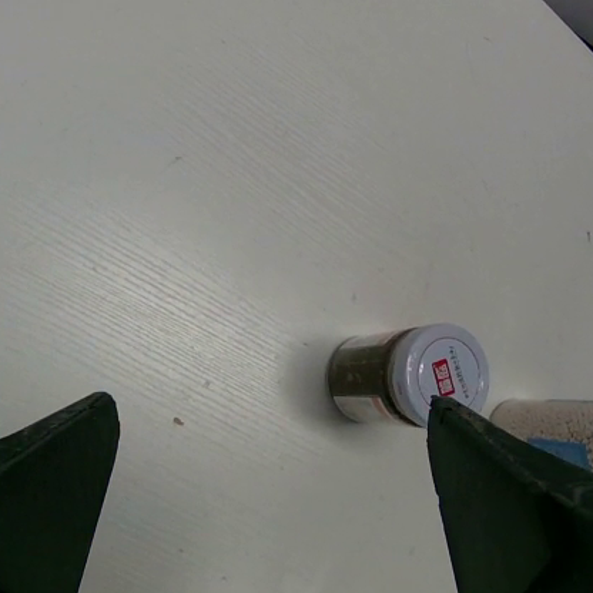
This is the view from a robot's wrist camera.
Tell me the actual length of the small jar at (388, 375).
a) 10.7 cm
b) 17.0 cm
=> a) 10.7 cm
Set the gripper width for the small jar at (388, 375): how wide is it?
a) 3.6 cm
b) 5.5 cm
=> b) 5.5 cm
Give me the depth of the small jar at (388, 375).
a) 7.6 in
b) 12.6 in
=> b) 12.6 in
